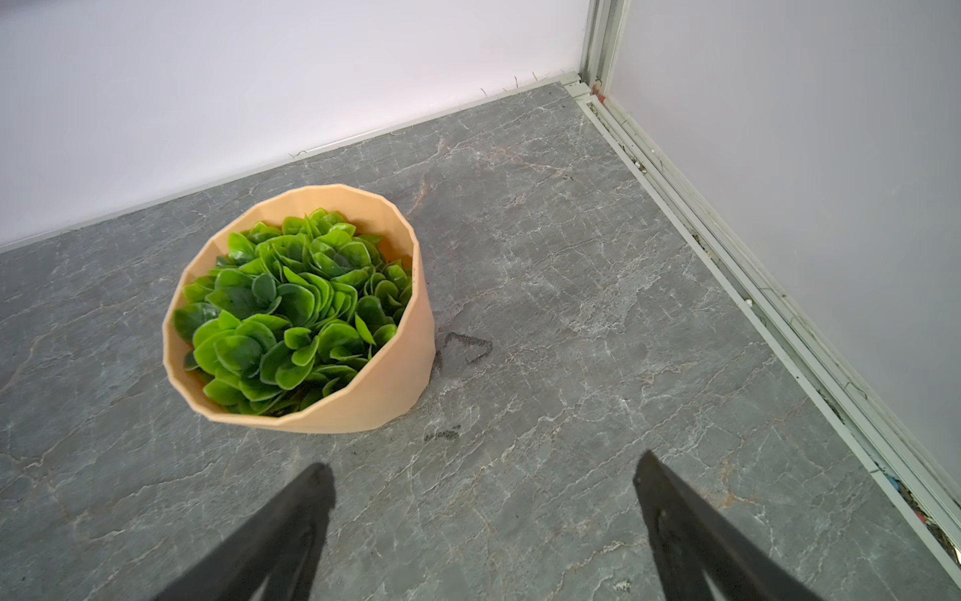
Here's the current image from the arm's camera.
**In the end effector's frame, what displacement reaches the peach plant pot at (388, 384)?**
left 2.0 inches, down 1.5 inches and forward 3.1 inches

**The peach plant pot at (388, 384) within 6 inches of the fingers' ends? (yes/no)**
yes

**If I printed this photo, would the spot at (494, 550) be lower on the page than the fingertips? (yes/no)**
yes

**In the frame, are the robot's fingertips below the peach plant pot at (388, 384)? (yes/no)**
yes

